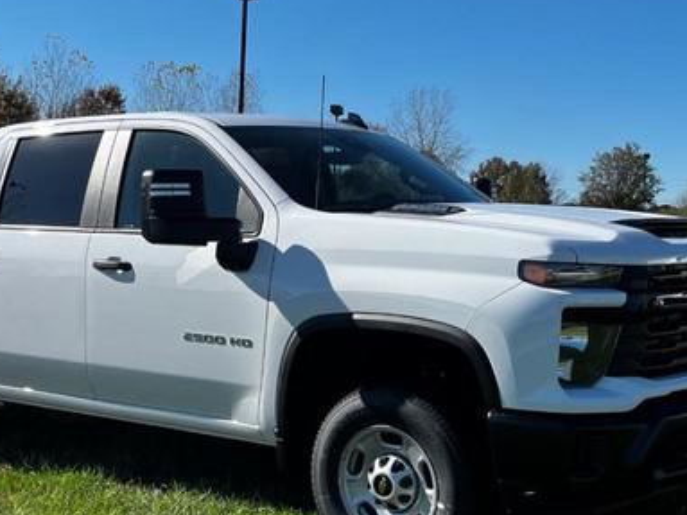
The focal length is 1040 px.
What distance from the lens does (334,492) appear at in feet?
14.5

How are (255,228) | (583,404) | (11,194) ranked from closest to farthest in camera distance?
(583,404) < (255,228) < (11,194)

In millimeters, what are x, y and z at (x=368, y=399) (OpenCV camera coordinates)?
(103, 585, 4281)

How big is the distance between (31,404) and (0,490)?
1.61 feet

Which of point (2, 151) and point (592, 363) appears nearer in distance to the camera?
point (592, 363)

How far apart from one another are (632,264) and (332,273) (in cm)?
119

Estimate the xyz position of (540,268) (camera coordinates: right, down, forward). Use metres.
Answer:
(0.72, 0.04, 3.83)

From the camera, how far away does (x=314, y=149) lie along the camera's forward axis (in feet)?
16.8

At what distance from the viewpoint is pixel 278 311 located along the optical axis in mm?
4466

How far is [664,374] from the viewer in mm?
4091

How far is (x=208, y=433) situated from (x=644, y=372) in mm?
2014

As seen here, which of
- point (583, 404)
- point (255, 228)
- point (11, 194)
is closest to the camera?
point (583, 404)

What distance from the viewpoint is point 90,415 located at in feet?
17.4

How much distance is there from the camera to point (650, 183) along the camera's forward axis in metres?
74.7

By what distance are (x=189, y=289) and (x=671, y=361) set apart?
209 cm

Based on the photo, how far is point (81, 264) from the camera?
5.12 meters

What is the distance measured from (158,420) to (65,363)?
0.64 meters

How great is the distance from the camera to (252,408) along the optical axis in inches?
181

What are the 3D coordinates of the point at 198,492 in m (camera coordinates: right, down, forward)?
(-0.74, 1.20, 5.24)

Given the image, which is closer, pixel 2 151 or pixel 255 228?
pixel 255 228

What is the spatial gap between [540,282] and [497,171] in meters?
76.3

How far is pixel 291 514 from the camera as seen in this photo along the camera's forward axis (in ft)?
16.0

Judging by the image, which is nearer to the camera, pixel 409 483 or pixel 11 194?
pixel 409 483
